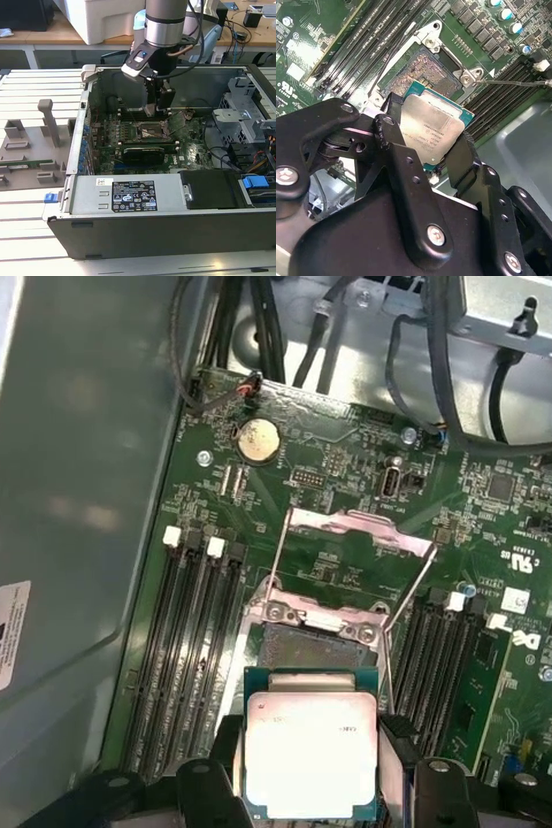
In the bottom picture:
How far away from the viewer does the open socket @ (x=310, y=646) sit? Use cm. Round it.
Approx. 23 cm.
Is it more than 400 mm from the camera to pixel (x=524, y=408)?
No.
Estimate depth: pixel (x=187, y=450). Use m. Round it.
Approx. 0.23 m.
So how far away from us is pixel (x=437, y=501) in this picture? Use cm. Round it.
Approx. 23 cm.
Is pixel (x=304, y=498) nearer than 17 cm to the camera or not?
No.
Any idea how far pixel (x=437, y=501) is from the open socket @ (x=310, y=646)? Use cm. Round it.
Approx. 10 cm.
